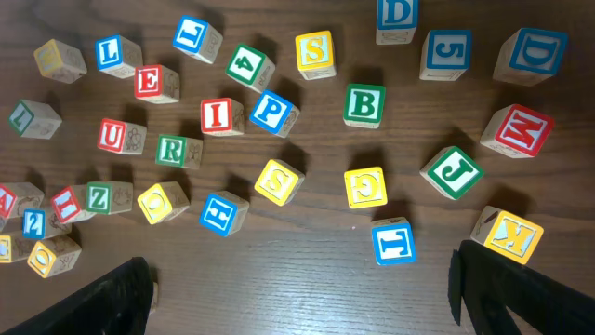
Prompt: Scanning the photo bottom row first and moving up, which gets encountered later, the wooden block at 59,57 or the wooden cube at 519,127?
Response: The wooden block.

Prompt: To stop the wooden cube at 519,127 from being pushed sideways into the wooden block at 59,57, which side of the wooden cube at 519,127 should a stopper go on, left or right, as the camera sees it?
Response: Left.

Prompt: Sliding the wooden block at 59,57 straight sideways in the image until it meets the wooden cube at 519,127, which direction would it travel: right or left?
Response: Right.

